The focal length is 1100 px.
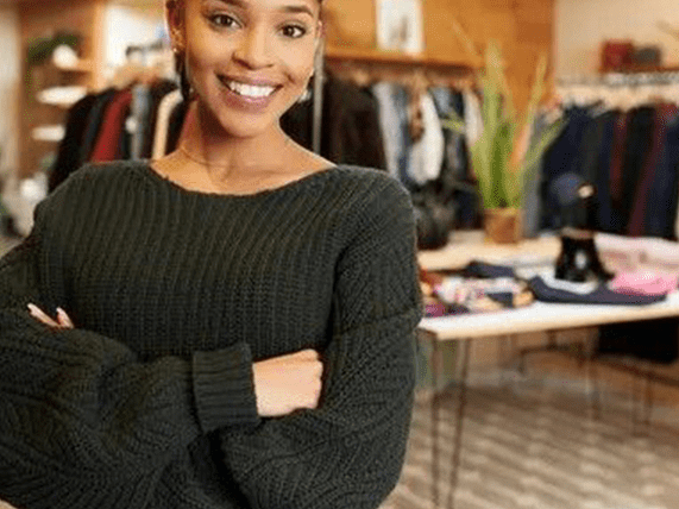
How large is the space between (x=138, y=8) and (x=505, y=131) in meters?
1.28

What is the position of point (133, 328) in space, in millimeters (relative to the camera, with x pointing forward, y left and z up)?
(1165, 216, -78)

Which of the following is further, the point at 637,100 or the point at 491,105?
the point at 637,100

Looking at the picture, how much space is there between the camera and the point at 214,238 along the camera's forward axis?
1.17 m

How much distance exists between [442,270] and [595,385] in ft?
4.40

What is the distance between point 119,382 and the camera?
1112 millimetres

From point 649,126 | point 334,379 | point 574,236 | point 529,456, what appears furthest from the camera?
point 649,126

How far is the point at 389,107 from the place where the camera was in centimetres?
537

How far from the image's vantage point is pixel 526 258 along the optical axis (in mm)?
3426

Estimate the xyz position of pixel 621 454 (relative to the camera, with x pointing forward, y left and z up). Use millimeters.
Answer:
(3815, -976, -694)

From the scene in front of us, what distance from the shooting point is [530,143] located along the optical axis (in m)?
5.38

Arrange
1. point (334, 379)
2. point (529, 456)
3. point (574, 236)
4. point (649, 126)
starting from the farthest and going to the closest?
1. point (649, 126)
2. point (529, 456)
3. point (574, 236)
4. point (334, 379)

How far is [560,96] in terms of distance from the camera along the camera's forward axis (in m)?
6.67

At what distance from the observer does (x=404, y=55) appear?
6012 millimetres

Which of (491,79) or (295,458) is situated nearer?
(295,458)

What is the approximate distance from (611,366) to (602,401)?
0.15 metres

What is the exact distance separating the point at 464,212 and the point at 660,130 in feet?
3.72

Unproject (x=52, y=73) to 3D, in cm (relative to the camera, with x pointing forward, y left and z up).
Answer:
(439, 114, 72)

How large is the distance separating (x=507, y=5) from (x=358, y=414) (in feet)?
20.4

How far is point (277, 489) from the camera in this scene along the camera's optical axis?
1.12 metres

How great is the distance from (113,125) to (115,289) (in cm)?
228

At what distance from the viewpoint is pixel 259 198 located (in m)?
1.18

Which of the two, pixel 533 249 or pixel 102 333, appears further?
pixel 533 249
